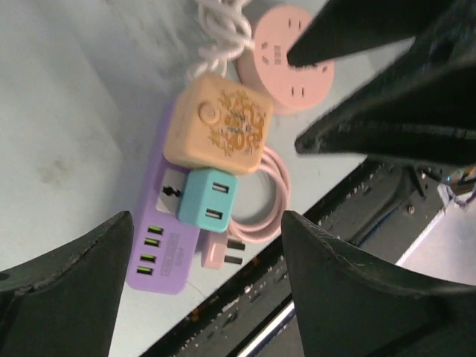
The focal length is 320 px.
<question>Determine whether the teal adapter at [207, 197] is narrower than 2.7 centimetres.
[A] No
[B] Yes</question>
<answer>A</answer>
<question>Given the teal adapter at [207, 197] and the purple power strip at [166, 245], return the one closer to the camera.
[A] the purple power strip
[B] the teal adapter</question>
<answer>B</answer>
